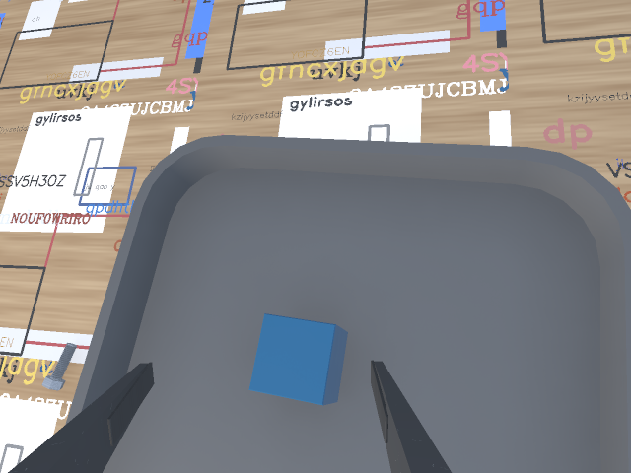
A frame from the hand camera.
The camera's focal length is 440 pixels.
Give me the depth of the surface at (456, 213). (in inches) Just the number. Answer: 8.8
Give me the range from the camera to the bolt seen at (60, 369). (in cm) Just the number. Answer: 24.3
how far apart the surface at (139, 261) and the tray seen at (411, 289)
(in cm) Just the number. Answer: 14.4
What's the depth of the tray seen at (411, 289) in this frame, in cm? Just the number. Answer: 21.6
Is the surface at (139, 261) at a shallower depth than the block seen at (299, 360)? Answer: nope
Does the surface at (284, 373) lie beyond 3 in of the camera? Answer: yep
